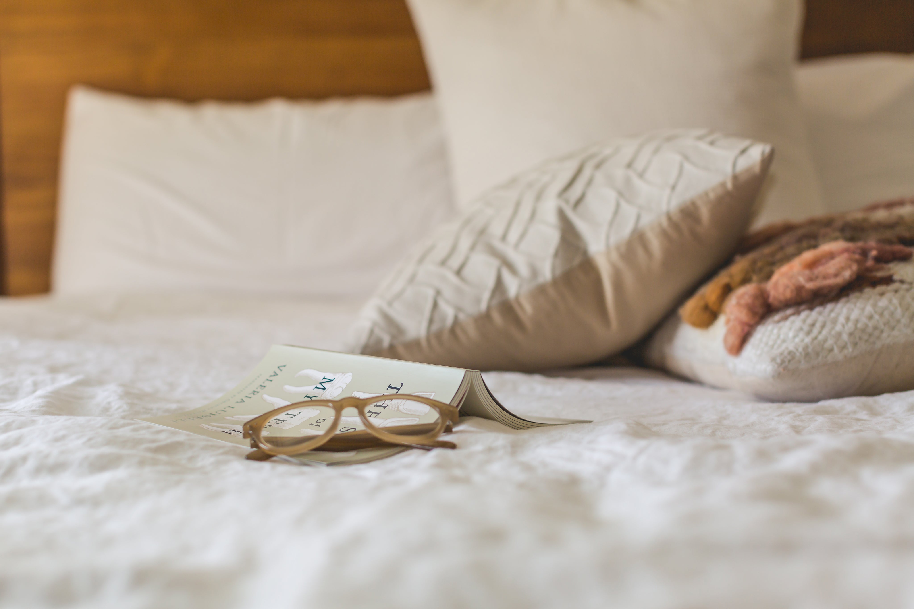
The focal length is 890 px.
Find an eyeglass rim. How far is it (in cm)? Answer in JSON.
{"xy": [339, 406], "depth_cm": 52.6}
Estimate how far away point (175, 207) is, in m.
1.408
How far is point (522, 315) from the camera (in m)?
0.761
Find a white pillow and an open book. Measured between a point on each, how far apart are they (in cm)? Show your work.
White pillow: pixel (245, 194), depth ≈ 140.3 cm
Open book: pixel (334, 385), depth ≈ 61.9 cm
Difference in the image plane ≈ 34.0 cm
Depth difference = 140.3 − 61.9 = 78.4 cm
Distance = √(difference in the image plane² + depth difference²) = √(34.0² + 78.4²) = 85.5 cm
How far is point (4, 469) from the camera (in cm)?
49.0
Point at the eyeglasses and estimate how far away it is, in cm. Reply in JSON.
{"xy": [330, 419], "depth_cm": 58.8}
